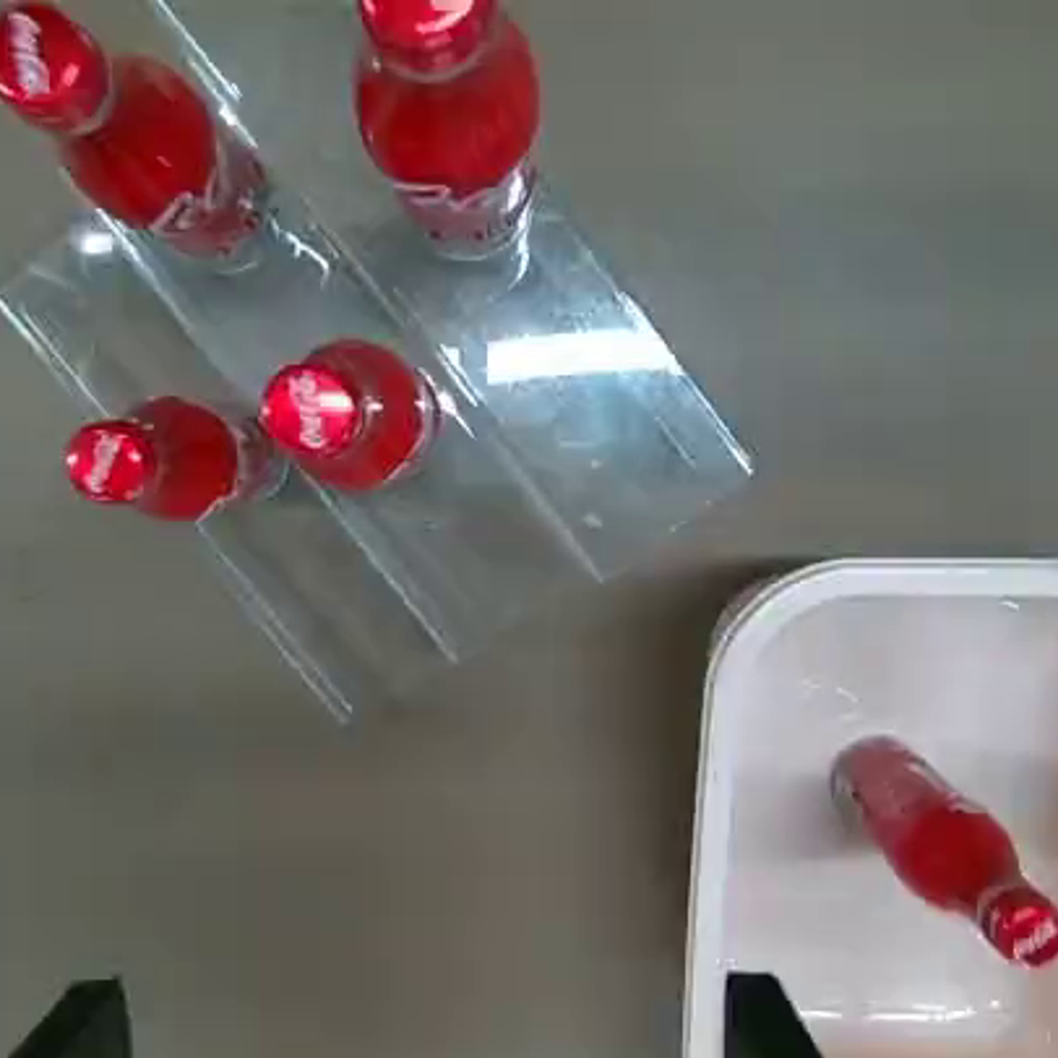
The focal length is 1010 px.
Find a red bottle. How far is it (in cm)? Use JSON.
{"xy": [947, 848], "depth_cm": 45.0}
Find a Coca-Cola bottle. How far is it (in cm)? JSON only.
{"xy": [170, 462], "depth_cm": 35.9}
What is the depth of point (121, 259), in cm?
52.9
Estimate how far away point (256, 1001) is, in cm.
61.6
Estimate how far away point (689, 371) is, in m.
0.529
